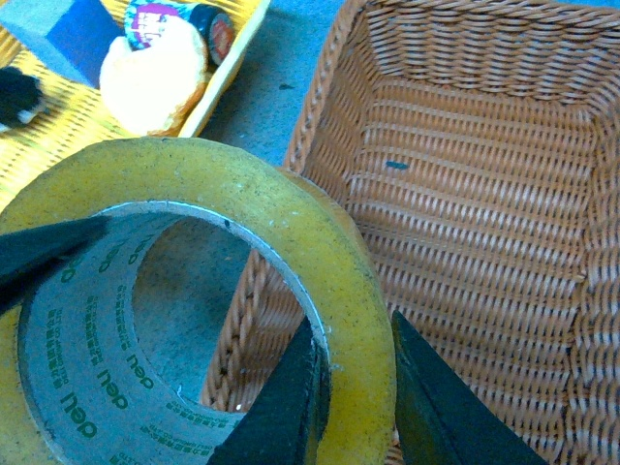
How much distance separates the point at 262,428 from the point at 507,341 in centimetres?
22.8

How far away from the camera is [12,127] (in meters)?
0.33

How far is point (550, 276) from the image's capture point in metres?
0.25

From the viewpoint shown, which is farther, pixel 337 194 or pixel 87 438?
pixel 337 194

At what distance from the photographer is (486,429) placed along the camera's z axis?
6.2 centimetres

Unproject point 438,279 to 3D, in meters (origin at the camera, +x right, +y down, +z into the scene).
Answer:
(0.086, 0.028, 0.258)

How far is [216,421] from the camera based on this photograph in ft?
0.44

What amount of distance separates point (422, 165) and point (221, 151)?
0.23 metres

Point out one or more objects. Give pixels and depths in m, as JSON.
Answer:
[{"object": "basket", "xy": [483, 194], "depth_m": 0.274}, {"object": "tape", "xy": [242, 214], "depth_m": 0.085}]

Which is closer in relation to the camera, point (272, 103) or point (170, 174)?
point (170, 174)

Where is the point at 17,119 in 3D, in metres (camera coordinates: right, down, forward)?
(-0.251, -0.101, 0.328)

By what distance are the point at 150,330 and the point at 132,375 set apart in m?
0.16

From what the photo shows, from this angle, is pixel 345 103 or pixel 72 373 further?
pixel 345 103

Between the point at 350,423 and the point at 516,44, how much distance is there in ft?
0.95

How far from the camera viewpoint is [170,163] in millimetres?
87

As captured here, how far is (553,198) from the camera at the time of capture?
0.878 ft

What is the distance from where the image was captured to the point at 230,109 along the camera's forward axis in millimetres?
334

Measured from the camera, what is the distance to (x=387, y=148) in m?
0.29
